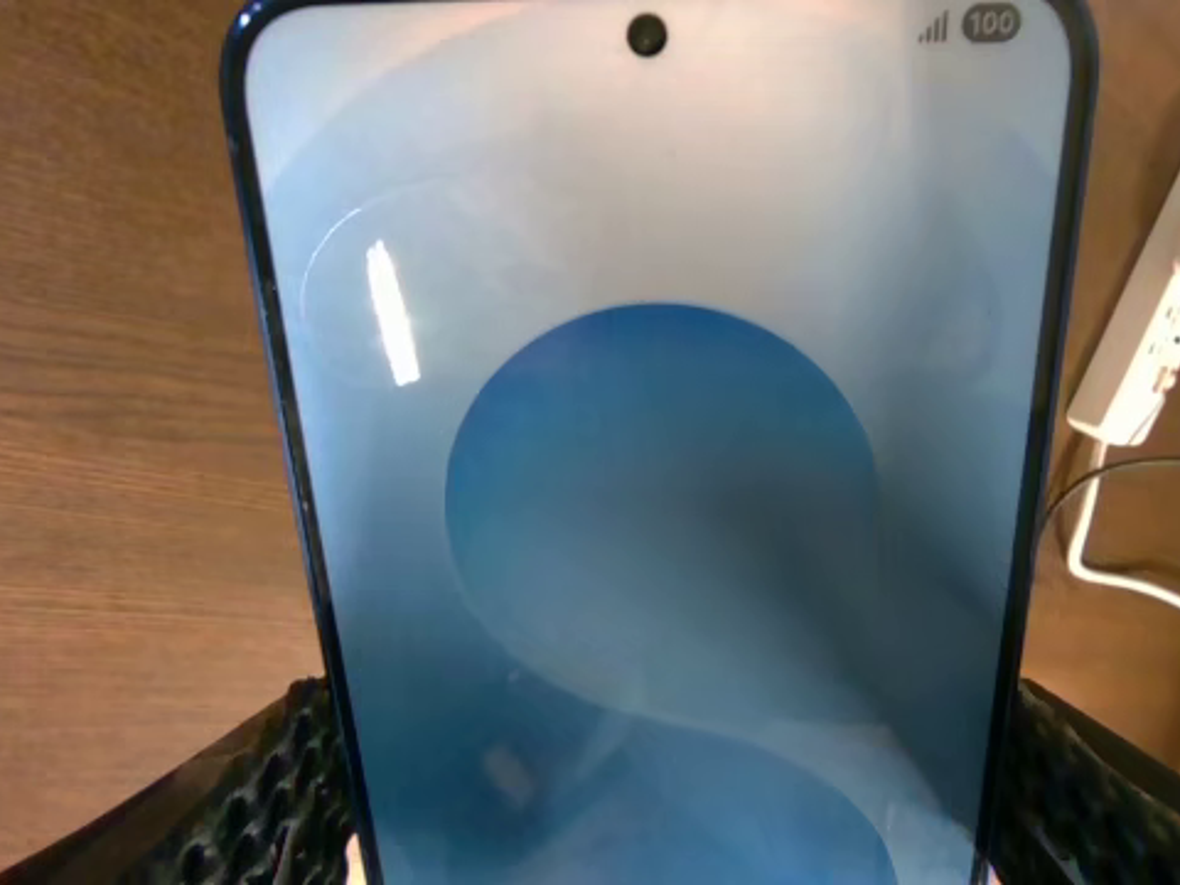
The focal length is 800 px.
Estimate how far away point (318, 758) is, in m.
0.08
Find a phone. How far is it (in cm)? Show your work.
Pixel: (662, 232)
Opposite edges: (288, 442), (1046, 442)
Size in pixels = 1046 − 288 = 758 px
Real size ≈ 7.3 cm
Depth = focal length × real size / size in pixels = 800 × 7.3 / 758 = 7.7 cm
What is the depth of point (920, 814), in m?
0.09
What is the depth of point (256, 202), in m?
0.07
